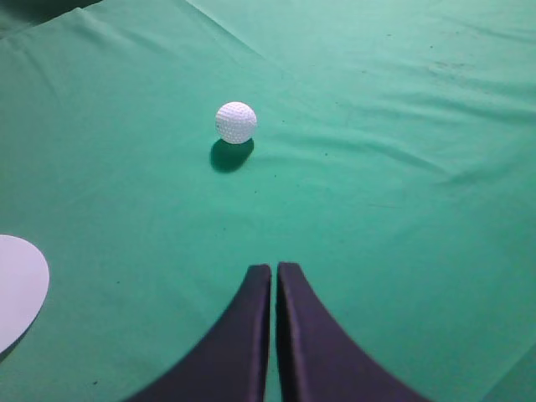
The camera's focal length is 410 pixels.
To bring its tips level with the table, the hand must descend 16.8 centimeters.
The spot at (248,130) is 2.1 centimeters above the table.
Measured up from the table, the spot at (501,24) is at 0.0 centimeters.
